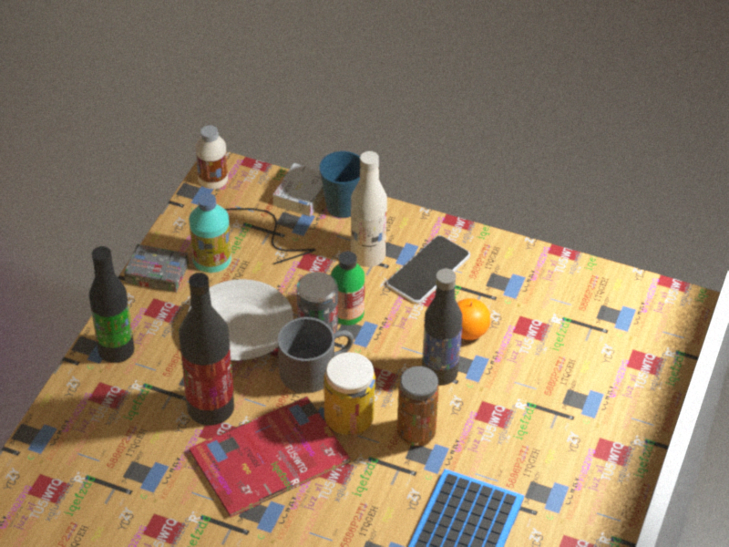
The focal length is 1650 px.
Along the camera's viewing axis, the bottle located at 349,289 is 2.70 m out.
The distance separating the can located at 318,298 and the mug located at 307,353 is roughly 0.12 m.
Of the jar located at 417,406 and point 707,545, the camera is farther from point 707,545.
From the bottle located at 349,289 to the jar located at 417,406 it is 0.27 m.
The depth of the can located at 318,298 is 2.64 m.
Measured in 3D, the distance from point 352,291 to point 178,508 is 0.46 m.
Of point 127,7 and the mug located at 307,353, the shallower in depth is the mug located at 307,353.
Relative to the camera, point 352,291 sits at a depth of 2.70 m.
